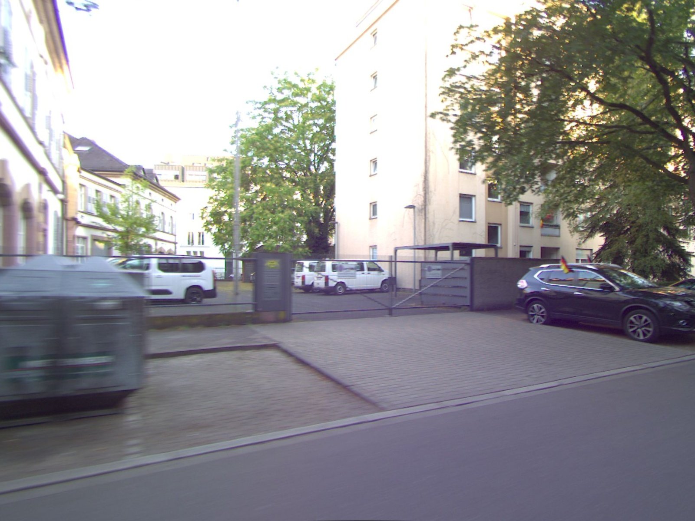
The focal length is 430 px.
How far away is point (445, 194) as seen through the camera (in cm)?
2455

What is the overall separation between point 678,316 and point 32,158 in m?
17.5

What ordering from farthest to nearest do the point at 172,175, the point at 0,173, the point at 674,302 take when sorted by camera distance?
the point at 172,175, the point at 0,173, the point at 674,302

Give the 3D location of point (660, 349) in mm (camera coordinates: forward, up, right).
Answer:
(8093, -1662, 6122)

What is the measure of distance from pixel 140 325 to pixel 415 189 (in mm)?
20922

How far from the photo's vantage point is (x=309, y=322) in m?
10.6

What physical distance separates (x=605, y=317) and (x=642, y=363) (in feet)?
10.8

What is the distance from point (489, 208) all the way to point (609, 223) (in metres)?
9.31

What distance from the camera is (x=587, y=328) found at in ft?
33.9

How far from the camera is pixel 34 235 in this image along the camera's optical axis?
14280 mm

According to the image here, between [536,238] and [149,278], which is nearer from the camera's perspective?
[149,278]

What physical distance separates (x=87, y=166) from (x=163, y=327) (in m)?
33.8

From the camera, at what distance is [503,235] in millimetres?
27230

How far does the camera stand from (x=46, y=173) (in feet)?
55.6

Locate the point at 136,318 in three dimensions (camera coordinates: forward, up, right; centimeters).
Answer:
(466, -60, -225)

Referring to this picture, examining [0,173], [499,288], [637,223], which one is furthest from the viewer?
[637,223]

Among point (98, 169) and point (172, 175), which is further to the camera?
point (172, 175)

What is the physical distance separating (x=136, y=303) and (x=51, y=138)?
17.3 meters

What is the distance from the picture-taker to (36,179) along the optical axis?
14334 mm

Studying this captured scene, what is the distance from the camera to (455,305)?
1485cm

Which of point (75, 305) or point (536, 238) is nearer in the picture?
point (75, 305)

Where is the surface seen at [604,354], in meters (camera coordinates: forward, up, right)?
(7.61, -1.64, 4.70)

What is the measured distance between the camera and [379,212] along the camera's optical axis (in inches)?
1081
